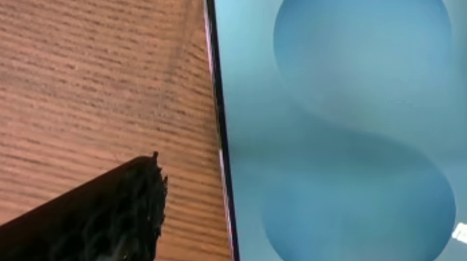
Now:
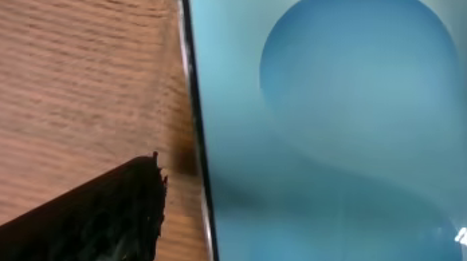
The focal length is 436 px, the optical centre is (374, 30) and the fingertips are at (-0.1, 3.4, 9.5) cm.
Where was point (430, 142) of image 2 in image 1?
[425, 102]
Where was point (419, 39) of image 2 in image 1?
[414, 7]
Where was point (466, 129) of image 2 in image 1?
[457, 90]
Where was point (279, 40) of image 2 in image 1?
[292, 8]
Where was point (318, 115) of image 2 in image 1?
[326, 76]
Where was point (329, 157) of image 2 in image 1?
[336, 115]
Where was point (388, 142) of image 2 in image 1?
[388, 101]
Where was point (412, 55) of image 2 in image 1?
[408, 21]
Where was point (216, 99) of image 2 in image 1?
[235, 62]
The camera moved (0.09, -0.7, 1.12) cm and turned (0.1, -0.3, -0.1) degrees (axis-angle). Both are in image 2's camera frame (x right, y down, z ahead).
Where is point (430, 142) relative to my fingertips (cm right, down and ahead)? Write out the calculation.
Same point in image 1: (425, 102)
Lens distortion: small
Without the rotation = (425, 102) rotated by (-0.1, 0.3, 0.1) degrees = (427, 103)
Shift in y = 103 - 142 = -39 px
Pixels from centre = 103 - 30 = 73 px
Depth = (focal length · move down - pixels from centre · move ahead) / shift = (436 · (-0.7) - 73 · 1.12) / (-39) = (-305.2 - 81.76) / (-39) = -386.96 / (-39) = 9.9 cm
Right of the camera = (x - centre x) · depth / focal length = (430 - 374) · 9.9 / 436 = 1.3 cm
Down from the camera = (y - centre y) · depth / focal length = (142 - 30) · 9.9 / 436 = 2.5 cm
Offset = (right, down, depth) - fingertips = (1.3, 2.5, 9.9) - (-0.1, 3.4, 9.5) = (1.4, -0.9, 0.4) cm
Between the fingers? maybe
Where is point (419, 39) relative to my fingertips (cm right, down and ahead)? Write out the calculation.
Same point in image 1: (414, 7)
Lens distortion: small
Without the rotation = (414, 7) rotated by (-0.1, 0.3, 0.1) degrees = (416, 8)
Shift in y = 8 - 39 = -31 px
Pixels from centre = 8 - 30 = -22 px
Depth = (focal length · move down - pixels from centre · move ahead) / shift = (436 · (-0.7) - (-22) · 1.12) / (-31) = (-305.2 - (-24.64)) / (-31) = -280.56 / (-31) = 9.1 cm
Right of the camera = (x - centre x) · depth / focal length = (419 - 374) · 9.1 / 436 = 0.9 cm
Down from the camera = (y - centre y) · depth / focal length = (39 - 30) · 9.1 / 436 = 0.2 cm
Offset = (right, down, depth) - fingertips = (0.9, 0.2, 9.1) - (-0.1, 3.4, 9.5) = (1.0, -3.2, -0.4) cm
Between the fingers? no
